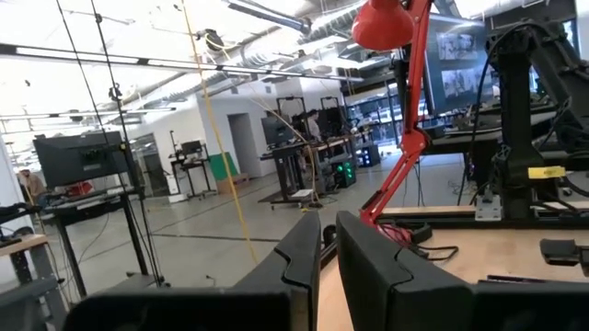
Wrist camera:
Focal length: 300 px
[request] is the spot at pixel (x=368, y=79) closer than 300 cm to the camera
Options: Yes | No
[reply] No
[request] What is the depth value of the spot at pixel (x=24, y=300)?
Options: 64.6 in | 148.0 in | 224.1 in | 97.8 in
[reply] 64.6 in
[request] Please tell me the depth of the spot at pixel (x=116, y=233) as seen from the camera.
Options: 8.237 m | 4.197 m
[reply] 4.197 m
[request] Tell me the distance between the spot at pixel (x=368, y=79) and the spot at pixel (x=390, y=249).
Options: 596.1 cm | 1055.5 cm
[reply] 596.1 cm
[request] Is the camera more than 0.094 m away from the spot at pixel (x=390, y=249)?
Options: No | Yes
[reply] No
